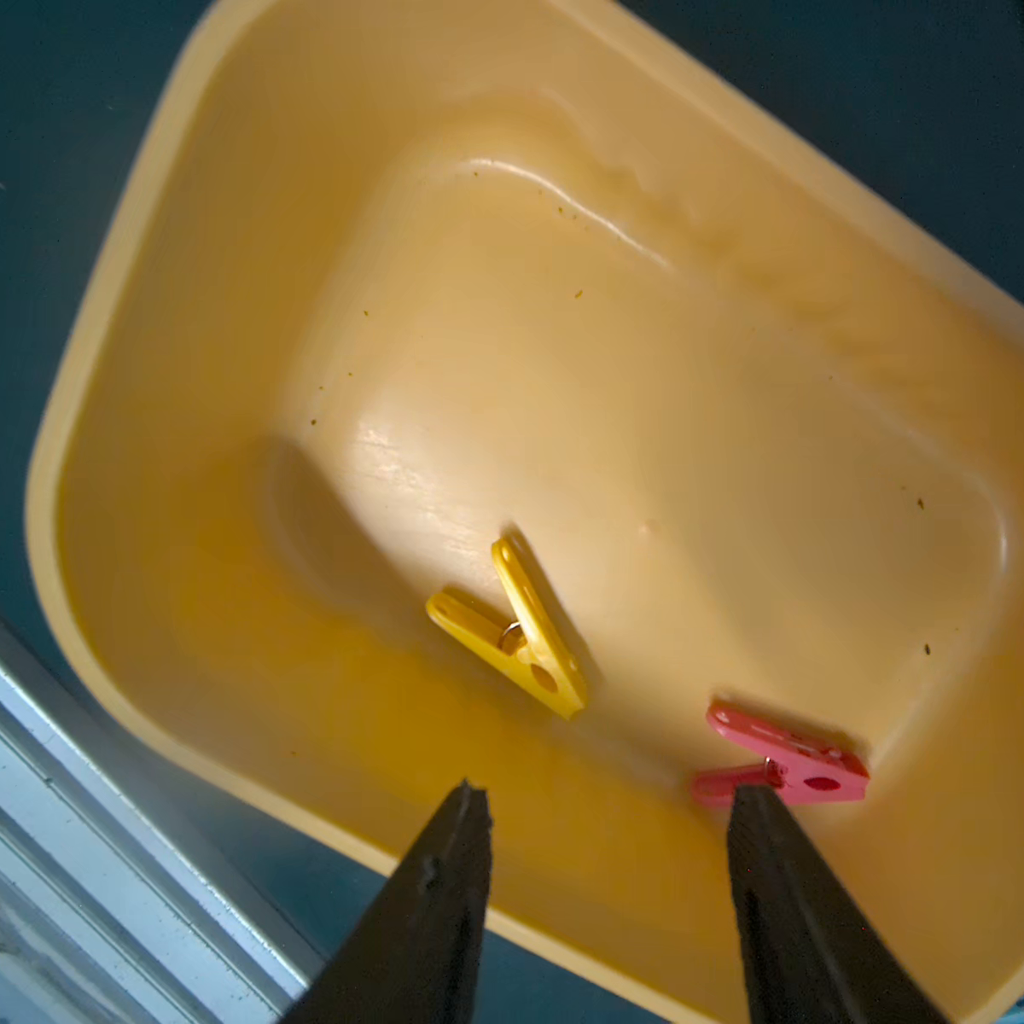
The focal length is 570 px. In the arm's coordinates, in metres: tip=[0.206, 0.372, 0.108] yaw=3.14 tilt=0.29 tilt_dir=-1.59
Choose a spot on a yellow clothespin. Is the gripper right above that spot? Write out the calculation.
Yellow clothespin: pixel (523, 630)
Where the gripper would land: (601, 617)
Offset right in the picture ≈ -0.024 m
Offset up in the picture ≈ 0.000 m
Picture right, in the arm's axes = (cos(yaw), sin(yaw)) = (cos(3.14), sin(3.14)) = (-1.000, 0.002)
Picture up, in the arm's axes = (-sin(yaw), cos(yaw)) = (-0.002, -1.000)
Move = offset right × picture right + offset up × picture up = -0.024 × (-1.000, 0.002) + 0.000 × (-0.002, -1.000) = (0.024, 0.000) m
Goal = tip + move = (0.206, 0.372) + (0.024, 0.000) = (0.230, 0.372) m
Distance to move = √(0.024² + 0.000²) = 0.024 m
Lined up (within 0.02 m)? 0.024 ≥ 0.02, so no
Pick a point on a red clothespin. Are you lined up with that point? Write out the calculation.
Red clothespin: pixel (788, 765)
Where the gripper would land: (601, 617)
Offset right in the picture ≈ 0.062 m
Offset up in the picture ≈ -0.045 m
Picture right, in the arm's axes = (cos(yaw), sin(yaw)) = (cos(3.14), sin(3.14)) = (-1.000, 0.002)
Picture up, in the arm's axes = (-sin(yaw), cos(yaw)) = (-0.002, -1.000)
Move = offset right × picture right + offset up × picture up = 0.062 × (-1.000, 0.002) + (-0.045) × (-0.002, -1.000) = (-0.062, 0.045) m
Goal = tip + move = (0.206, 0.372) + (-0.062, 0.045) = (0.144, 0.417) m
Distance to move = √((-0.062)² + 0.045²) = 0.077 m
Lined up (within 0.02 m)? 0.077 ≥ 0.02, so no
